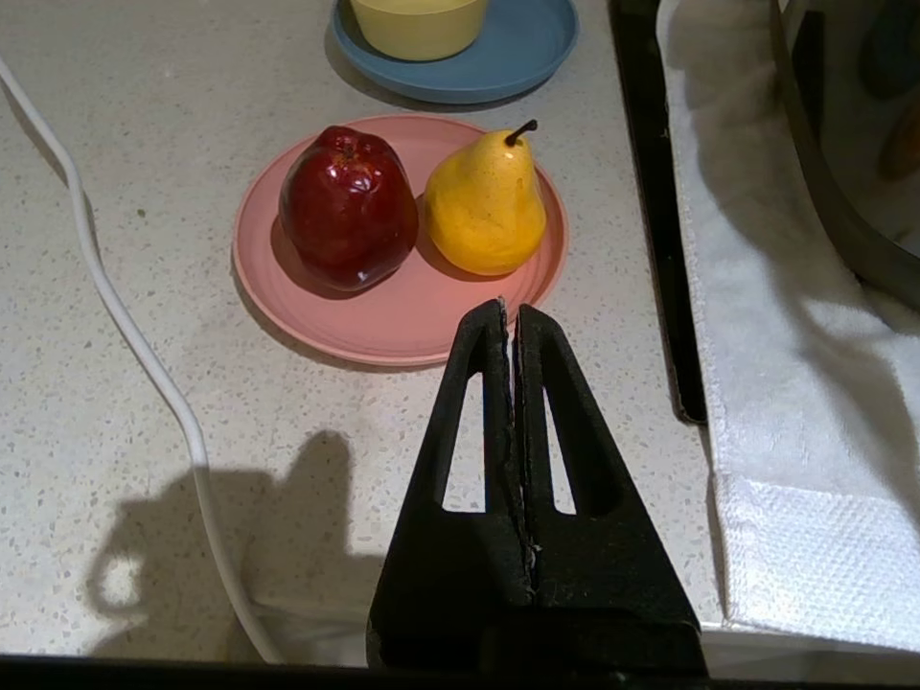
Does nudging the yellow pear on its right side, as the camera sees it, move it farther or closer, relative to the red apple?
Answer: closer
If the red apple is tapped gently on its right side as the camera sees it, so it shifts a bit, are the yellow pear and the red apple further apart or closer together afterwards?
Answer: further apart
